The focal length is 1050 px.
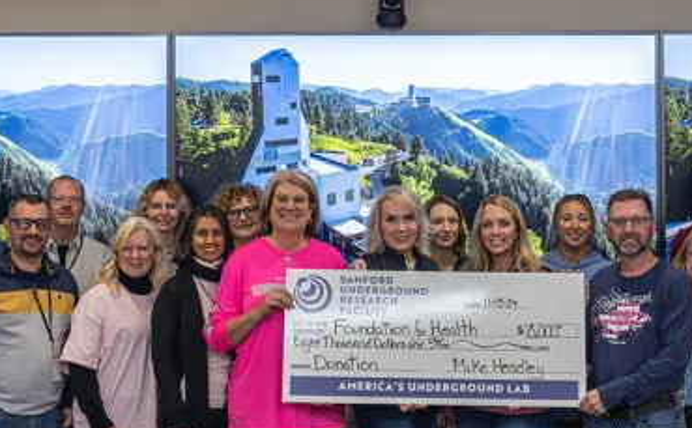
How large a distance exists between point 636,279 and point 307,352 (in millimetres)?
1097

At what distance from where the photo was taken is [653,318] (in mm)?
3262

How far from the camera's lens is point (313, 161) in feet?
15.2

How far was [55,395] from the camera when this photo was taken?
12.3ft

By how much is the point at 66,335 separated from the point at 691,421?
87.5 inches

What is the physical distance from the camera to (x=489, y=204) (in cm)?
364

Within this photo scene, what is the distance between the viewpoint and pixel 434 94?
4.65 metres

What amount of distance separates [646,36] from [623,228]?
1.61 m

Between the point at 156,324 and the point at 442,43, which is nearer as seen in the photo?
the point at 156,324

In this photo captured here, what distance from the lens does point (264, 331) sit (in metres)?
3.49

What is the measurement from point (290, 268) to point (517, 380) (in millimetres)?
832

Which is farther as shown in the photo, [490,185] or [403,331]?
[490,185]

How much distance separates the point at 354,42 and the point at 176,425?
1928 mm

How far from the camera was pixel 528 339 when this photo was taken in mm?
3389

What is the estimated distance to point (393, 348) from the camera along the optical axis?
11.3ft

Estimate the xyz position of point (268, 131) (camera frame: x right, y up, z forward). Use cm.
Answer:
(-33, 36, 467)

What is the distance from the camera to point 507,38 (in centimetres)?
464

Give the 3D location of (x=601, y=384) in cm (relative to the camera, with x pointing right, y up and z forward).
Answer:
(82, -55, 332)

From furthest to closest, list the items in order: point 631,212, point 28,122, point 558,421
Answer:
1. point 28,122
2. point 558,421
3. point 631,212

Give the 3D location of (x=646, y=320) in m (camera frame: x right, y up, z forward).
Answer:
(0.95, -0.34, 3.26)

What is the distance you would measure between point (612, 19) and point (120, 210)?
2337 millimetres

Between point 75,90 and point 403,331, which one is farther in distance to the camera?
point 75,90

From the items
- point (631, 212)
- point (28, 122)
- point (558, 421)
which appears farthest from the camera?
point (28, 122)
